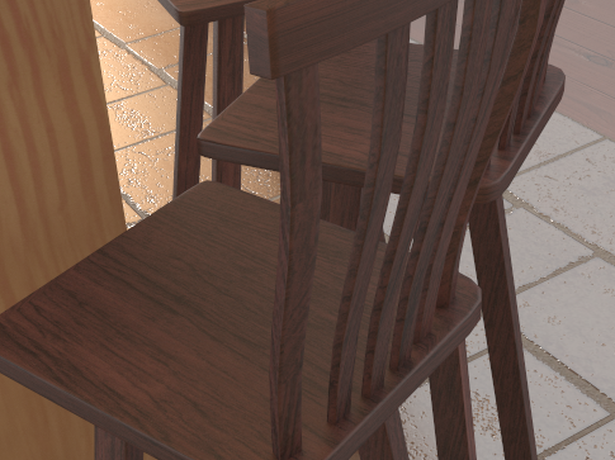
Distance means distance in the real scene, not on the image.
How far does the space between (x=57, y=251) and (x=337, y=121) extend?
53cm

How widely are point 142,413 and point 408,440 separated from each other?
1.24 meters

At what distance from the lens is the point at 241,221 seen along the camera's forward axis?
4.43ft

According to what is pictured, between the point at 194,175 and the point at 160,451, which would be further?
the point at 194,175

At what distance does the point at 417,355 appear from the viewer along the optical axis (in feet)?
3.70

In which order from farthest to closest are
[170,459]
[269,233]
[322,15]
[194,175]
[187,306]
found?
1. [194,175]
2. [269,233]
3. [187,306]
4. [170,459]
5. [322,15]

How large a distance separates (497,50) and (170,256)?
510 mm

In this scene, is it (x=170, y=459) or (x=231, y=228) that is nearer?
(x=170, y=459)

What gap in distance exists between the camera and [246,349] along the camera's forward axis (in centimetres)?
115

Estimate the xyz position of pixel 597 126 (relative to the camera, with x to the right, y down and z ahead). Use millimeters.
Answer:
(836, -300, 3273)

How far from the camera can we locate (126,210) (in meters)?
3.01

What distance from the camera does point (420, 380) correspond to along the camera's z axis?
113cm

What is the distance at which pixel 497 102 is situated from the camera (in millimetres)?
1054

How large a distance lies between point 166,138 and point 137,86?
0.39 m

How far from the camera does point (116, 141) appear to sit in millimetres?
3345

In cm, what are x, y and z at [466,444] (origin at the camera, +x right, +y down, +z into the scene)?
(24, 32, 169)

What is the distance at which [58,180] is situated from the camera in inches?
68.1

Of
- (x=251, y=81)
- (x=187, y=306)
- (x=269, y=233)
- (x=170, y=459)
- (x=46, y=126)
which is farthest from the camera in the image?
(x=251, y=81)

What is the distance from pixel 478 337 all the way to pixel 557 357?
0.17 metres

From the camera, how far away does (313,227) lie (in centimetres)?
82

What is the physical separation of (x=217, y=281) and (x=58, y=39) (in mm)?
568

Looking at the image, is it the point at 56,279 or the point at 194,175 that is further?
the point at 194,175

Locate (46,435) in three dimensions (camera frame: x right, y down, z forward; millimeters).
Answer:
(-454, 356, 1943)
